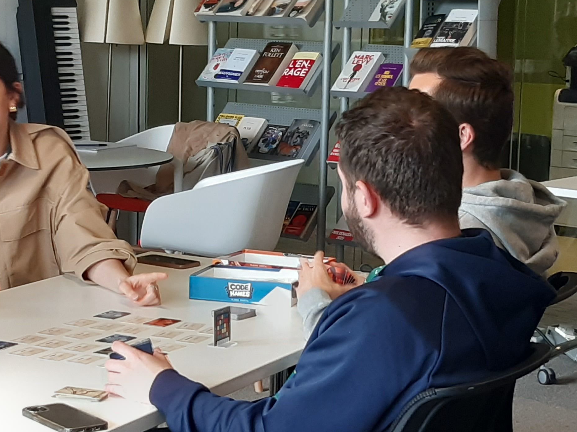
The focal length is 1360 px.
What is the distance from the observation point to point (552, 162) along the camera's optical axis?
658cm

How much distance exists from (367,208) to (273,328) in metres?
0.63

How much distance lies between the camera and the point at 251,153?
719 centimetres

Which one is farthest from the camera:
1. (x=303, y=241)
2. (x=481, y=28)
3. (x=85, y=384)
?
(x=303, y=241)

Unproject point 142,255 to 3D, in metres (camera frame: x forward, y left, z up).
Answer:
(3.51, 0.38, -0.10)

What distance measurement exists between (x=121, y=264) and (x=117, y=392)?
102 cm

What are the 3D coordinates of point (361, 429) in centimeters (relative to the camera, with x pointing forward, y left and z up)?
(202, -11, -32)

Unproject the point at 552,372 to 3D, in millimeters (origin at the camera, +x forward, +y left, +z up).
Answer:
(5366, -1030, -611)

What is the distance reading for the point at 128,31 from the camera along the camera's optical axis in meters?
7.80

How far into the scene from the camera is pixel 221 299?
3030 mm

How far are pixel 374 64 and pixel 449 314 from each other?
4683mm

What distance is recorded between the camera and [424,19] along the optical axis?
6.45 meters

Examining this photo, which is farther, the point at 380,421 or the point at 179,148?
the point at 179,148

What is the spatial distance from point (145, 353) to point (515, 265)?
632mm

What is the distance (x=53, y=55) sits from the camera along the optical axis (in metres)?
7.54

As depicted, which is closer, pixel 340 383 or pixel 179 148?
pixel 340 383

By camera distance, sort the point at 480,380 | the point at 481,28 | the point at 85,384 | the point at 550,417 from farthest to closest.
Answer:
the point at 481,28 → the point at 550,417 → the point at 85,384 → the point at 480,380

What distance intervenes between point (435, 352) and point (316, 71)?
5039 mm

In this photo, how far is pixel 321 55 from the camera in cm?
697

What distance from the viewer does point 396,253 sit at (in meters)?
2.23

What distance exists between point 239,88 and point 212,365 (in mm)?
5118

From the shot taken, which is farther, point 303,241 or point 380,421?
point 303,241

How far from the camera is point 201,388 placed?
85.1 inches
